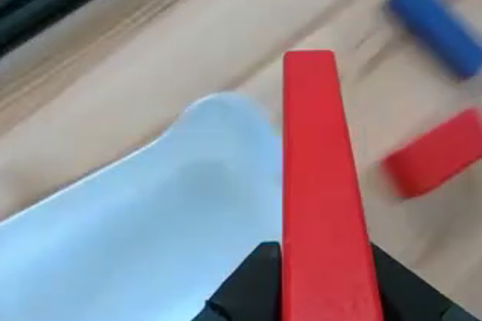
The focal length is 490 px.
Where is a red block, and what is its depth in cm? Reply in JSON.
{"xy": [332, 299], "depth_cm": 7.5}
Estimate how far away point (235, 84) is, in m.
0.301
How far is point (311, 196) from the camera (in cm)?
9.6
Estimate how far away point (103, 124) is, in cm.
28.3
